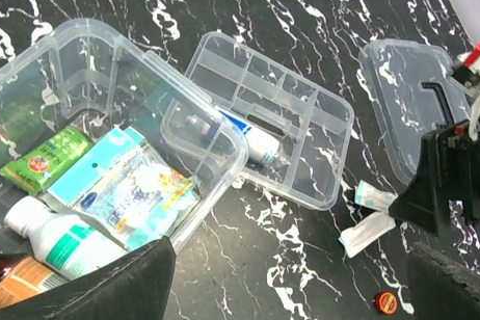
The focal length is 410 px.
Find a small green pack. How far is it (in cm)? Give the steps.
Pixel: (33, 171)
Opposite edges: (15, 183), (86, 136)
Span in pixels = sqrt((86 - 15)^2 + (183 - 136)^2) = 85 px
Actual span: about 6.9 cm
Depth = focal length * actual span / span in pixels = 410 * 6.9 / 85 = 33.3 cm
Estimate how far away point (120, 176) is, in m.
0.35
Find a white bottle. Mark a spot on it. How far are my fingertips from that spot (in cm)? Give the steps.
Where the fingertips would meet: at (287, 250), depth: about 14.9 cm
White bottle: at (70, 246), depth: about 31.5 cm
Forward = object depth - fingertip depth = 31.5 - 14.9 = 16.6 cm
Right of the fingertips: about -17.2 cm
Down from the fingertips: about 1.9 cm
Distance = sqrt(forward^2 + right^2 + down^2) = sqrt(16.6^2 + (-17.2)^2 + 1.9^2) = 24.0 cm
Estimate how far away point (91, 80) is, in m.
0.35
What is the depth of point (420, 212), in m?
0.42
